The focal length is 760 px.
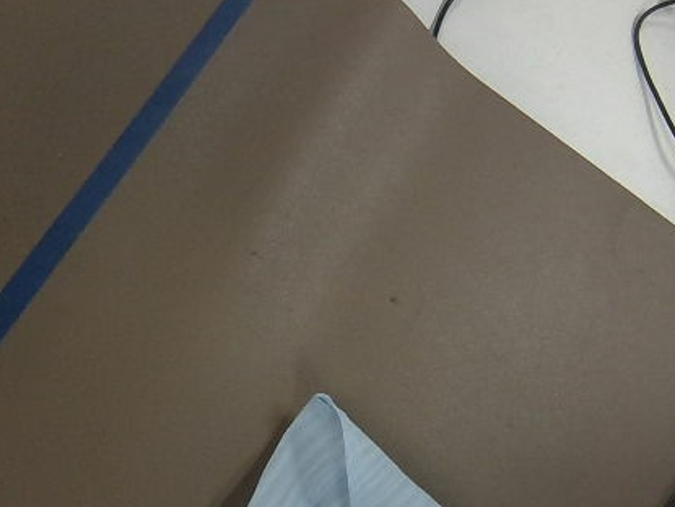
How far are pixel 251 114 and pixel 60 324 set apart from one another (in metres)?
0.11

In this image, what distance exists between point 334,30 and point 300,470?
0.615 feet

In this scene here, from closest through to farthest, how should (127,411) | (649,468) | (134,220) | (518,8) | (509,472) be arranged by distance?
(127,411) → (134,220) → (509,472) → (649,468) → (518,8)

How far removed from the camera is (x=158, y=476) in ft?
0.84

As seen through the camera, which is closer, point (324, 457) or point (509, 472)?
point (324, 457)

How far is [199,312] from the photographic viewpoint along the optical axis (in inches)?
10.95

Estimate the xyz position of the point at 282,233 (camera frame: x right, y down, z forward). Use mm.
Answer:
(-22, -8, 299)

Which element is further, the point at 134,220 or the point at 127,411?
the point at 134,220

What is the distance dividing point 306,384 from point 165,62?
0.454ft

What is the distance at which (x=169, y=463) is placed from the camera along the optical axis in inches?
10.19

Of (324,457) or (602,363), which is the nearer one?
(324,457)

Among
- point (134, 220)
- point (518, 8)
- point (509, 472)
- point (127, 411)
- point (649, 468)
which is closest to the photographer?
point (127, 411)

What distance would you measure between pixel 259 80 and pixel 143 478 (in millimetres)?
164

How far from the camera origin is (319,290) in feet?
0.98

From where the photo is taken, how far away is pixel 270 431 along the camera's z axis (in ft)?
0.90

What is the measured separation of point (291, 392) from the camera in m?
0.28

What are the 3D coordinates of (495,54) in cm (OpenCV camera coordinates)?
(10.2, -12.8, 50.2)

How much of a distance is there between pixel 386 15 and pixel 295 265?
12.8cm

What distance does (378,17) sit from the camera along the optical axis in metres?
0.34

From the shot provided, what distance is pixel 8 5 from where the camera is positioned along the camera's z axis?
287 mm

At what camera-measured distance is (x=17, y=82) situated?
0.28 m

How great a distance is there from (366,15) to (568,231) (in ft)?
0.44

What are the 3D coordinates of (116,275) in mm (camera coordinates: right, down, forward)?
(-80, 8, 272)
